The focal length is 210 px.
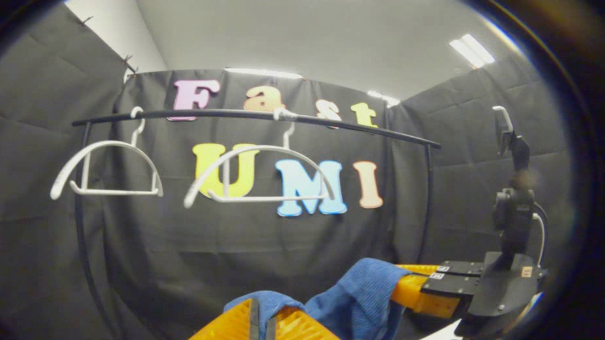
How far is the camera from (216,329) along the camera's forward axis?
0.075 m

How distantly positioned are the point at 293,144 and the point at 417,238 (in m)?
0.862

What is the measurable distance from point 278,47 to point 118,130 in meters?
2.205

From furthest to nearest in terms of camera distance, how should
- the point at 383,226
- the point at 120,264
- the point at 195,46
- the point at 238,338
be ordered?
the point at 195,46 > the point at 383,226 > the point at 120,264 > the point at 238,338

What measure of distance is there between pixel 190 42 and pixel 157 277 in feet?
9.775

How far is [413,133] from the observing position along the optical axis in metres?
1.118

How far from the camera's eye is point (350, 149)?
119.8 centimetres

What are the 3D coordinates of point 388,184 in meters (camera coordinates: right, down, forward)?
(0.524, 0.086, 1.183)

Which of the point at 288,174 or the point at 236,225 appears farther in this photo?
the point at 288,174

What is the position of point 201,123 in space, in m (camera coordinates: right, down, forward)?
(-0.563, -0.319, 1.069)

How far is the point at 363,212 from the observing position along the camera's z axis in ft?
3.543

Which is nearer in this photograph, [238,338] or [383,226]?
[238,338]

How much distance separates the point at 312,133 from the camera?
1165mm

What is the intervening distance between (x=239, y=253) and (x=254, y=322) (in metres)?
0.803

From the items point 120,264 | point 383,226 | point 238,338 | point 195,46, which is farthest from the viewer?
point 195,46

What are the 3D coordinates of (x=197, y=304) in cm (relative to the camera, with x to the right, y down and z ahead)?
(-45.0, 70.5, 67.7)

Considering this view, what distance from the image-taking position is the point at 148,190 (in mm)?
851

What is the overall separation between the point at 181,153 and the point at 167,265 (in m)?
0.669

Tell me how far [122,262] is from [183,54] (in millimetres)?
3011

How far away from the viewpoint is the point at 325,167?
1097 millimetres

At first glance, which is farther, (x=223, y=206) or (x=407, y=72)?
(x=407, y=72)

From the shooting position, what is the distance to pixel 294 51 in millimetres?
2291

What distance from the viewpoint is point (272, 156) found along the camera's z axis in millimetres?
1097
